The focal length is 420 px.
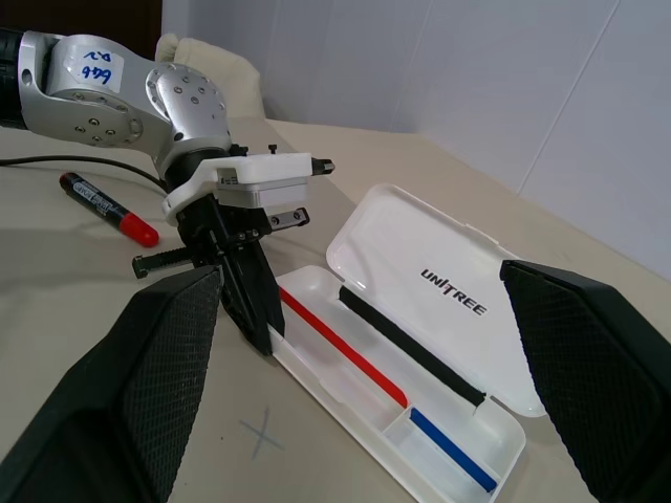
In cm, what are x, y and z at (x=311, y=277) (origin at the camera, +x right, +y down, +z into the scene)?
(-1.8, 2.3, 37.9)

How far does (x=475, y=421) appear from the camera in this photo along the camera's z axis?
0.931 feet

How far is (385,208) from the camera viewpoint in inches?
13.45

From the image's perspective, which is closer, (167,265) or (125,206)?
(167,265)

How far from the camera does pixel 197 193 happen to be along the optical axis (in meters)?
0.26

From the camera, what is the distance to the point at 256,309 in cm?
27.8

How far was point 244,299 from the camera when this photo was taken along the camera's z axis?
0.28 meters

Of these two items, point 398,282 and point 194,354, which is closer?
point 194,354

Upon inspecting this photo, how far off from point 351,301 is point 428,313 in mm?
62

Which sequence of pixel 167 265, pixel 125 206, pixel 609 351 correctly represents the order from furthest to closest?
pixel 125 206, pixel 167 265, pixel 609 351

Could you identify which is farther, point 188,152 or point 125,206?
point 125,206

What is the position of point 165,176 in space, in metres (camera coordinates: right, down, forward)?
(-0.117, -0.053, 0.292)

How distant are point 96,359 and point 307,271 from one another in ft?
1.05

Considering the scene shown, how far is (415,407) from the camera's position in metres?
0.28

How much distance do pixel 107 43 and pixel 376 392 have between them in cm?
28.2

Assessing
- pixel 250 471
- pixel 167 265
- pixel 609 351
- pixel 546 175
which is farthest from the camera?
pixel 546 175

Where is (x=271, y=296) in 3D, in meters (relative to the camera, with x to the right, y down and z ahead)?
(-0.042, 0.031, 0.292)

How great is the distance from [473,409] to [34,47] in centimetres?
35.7

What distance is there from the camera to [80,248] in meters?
0.34

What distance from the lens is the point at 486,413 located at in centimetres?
28.5

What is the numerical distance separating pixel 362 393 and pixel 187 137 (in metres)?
0.21

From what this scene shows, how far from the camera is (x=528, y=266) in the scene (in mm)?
92

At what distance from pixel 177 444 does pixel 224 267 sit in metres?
0.21
